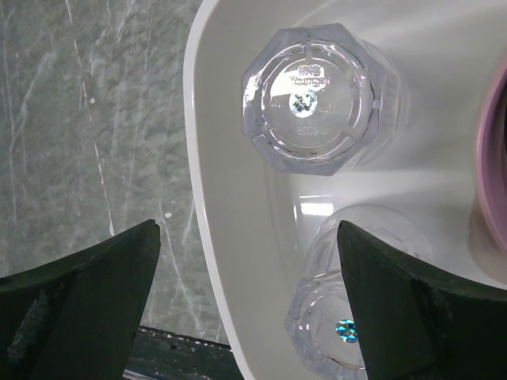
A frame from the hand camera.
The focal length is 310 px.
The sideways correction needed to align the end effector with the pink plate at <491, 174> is 12.5 cm to the right.
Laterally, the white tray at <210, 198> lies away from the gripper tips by 2.5 cm to the left.
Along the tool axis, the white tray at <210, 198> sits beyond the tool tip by 3.3 cm.
